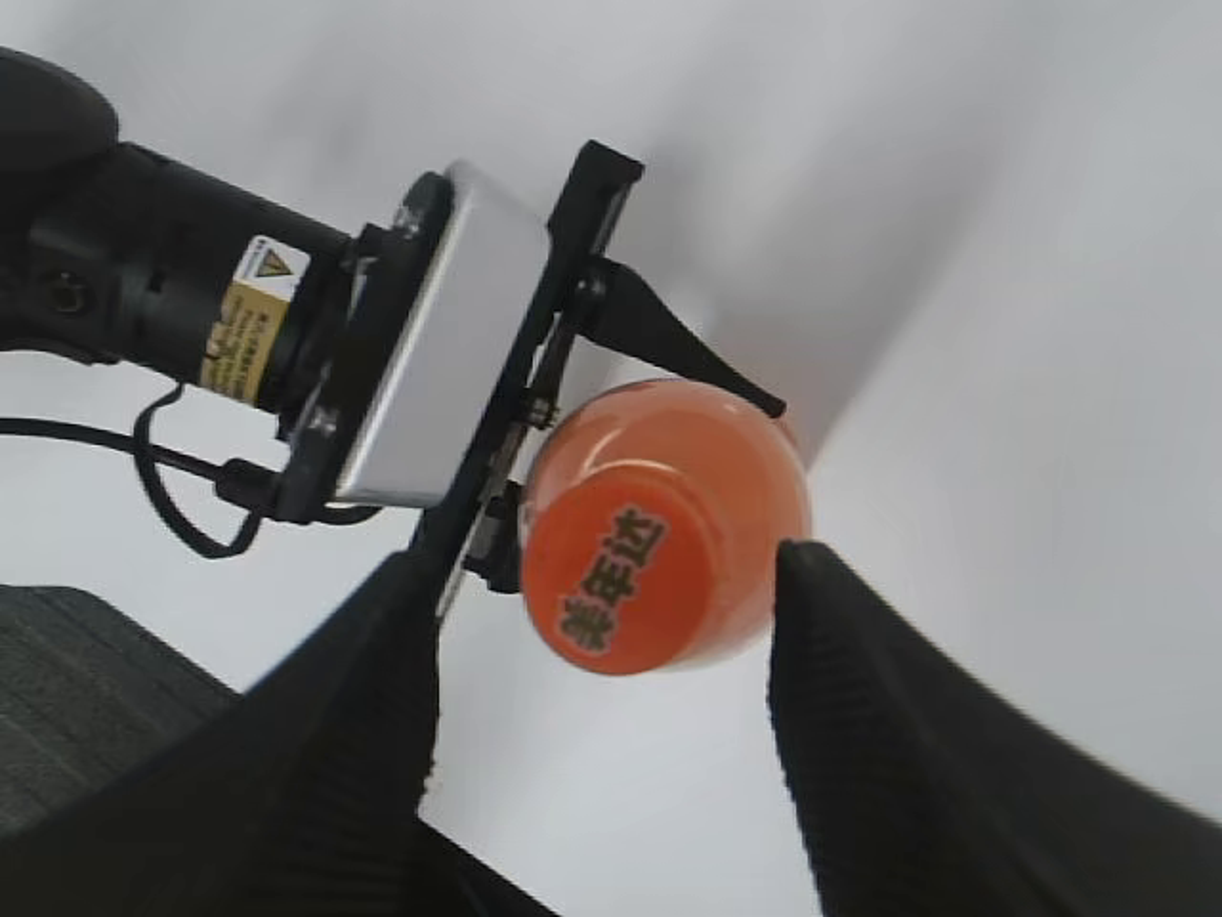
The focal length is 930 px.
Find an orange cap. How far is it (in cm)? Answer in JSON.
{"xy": [617, 562], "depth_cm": 13.3}
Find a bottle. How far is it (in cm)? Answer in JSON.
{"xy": [663, 501], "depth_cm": 13.4}
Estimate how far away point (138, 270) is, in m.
0.237
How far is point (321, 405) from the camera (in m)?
0.196
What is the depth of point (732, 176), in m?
0.363
